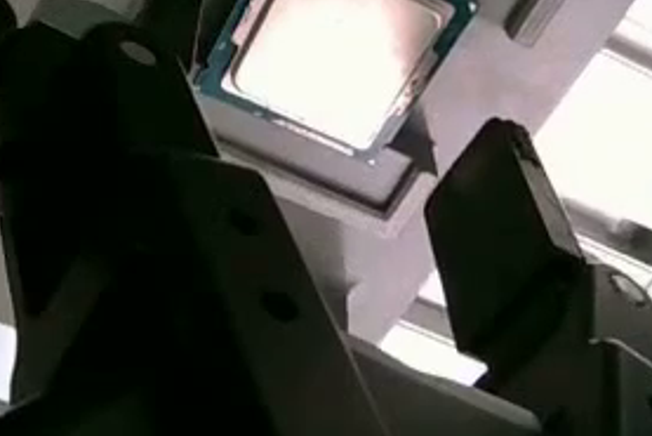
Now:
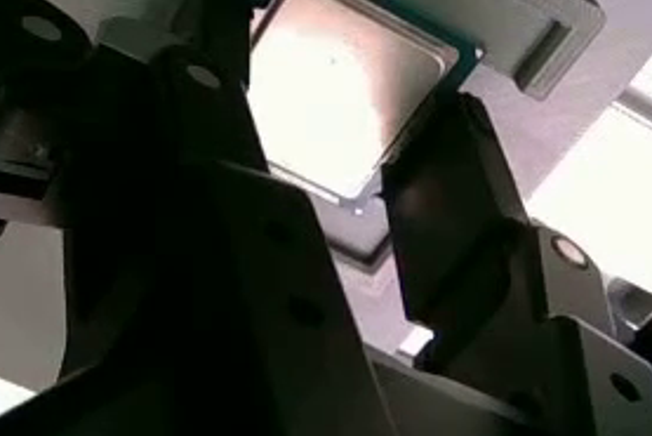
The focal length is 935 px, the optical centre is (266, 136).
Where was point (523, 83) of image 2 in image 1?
[513, 32]
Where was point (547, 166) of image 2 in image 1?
[544, 112]
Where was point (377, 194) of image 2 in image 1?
[388, 144]
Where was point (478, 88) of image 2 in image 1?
[474, 41]
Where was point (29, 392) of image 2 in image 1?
hidden
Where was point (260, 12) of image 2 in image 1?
out of view
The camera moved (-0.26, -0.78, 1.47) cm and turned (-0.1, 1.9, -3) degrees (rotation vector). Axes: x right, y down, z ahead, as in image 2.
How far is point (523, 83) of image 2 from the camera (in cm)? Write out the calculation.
Match in image 1: (513, 32)
Lens distortion: small
With the camera's turn undone = (513, 32) rotated by (0.1, -1.9, 3) degrees = (485, 43)
Shift in y = 43 - 83 = -40 px
Pixels from centre = 43 - 136 = -93 px
Depth = (focal length × move down - pixels from centre × move ahead) / shift = (935 × (-0.78) - (-93) × 1.47) / (-40) = (-729.3 - (-136.71)) / (-40) = -592.59 / (-40) = 14.8 cm
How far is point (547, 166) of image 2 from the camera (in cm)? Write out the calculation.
Match in image 1: (544, 112)
Lens distortion: small
With the camera's turn undone = (544, 112) rotated by (0.1, -1.9, 3) degrees = (511, 124)
Shift in y = 124 - 166 = -42 px
Pixels from centre = 124 - 136 = -12 px
Depth = (focal length × move down - pixels from centre × move ahead) / shift = (935 × (-0.78) - (-12) × 1.47) / (-42) = (-729.3 - (-17.64)) / (-42) = -711.66 / (-42) = 16.9 cm
